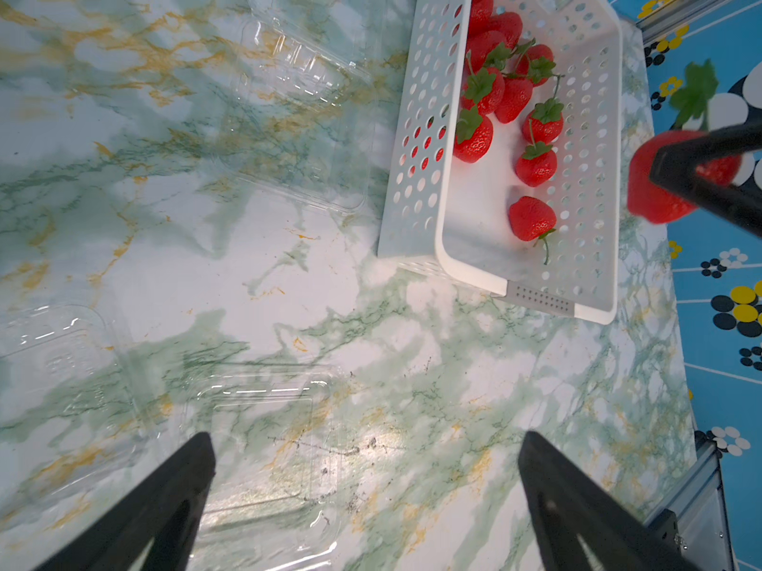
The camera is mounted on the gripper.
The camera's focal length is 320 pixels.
(1) Determine whether the gripper is lined up with the container at pixel <295, 135> to a tolerance of 40 mm. Format: JSON
Solution: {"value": false}
(2) How far does the red strawberry at pixel <518, 88> lie from the point of view of this shot? Report lengths in mm. Format: JSON
Solution: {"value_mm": 313}
(3) How much reach is still needed along the approach axis to get level with the container at pixel <295, 135>? Report lengths in mm. Format: JSON
Solution: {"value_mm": 187}
(4) how about the red strawberry at pixel <518, 88>, up or down from the gripper axis in the gripper cam? Format: JSON
Solution: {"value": "up"}
(5) I need to line up with the red strawberry at pixel <518, 88>. How far sideways? Report lengths in mm. Format: JSON Count right as positive.
Solution: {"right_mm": 154}
